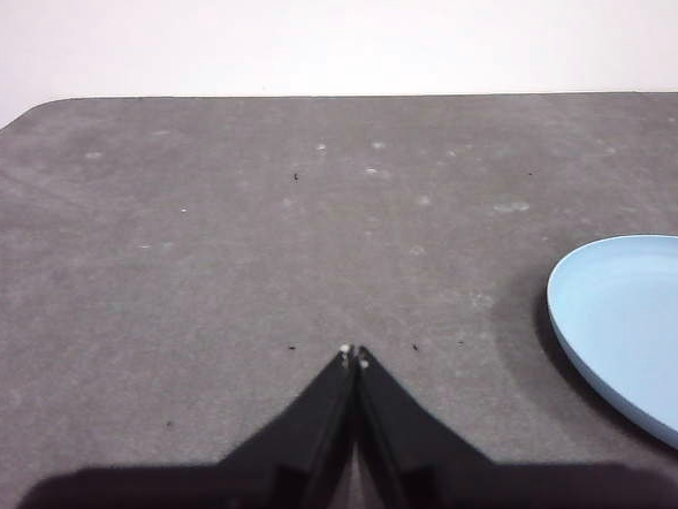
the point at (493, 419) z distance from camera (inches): 10
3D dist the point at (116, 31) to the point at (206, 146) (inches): 10
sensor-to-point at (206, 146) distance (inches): 23
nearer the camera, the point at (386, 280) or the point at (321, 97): point at (386, 280)
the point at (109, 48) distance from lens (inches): 28
